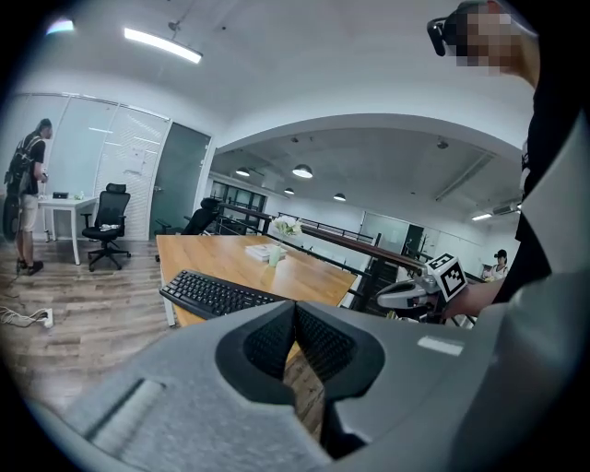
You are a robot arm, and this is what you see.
**Which of the spot at pixel (x=233, y=301) and the spot at pixel (x=218, y=119) is the camera farther from?**
Probably the spot at pixel (x=218, y=119).

**Which of the spot at pixel (x=235, y=117) and the keyboard at (x=217, y=293) is the camera farther from?**
Probably the spot at pixel (x=235, y=117).

**Which of the spot at pixel (x=208, y=218) and the spot at pixel (x=240, y=131) is the camera farther from?**
Probably the spot at pixel (x=240, y=131).

**Which of the spot at pixel (x=201, y=225) and the spot at pixel (x=196, y=147) is the camera farther from?**
Probably the spot at pixel (x=196, y=147).

**What is the distance between the spot at pixel (x=218, y=119) and the keyboard at (x=217, y=293), measured point to point? Roughly is fine.**
Approximately 3.6 m.

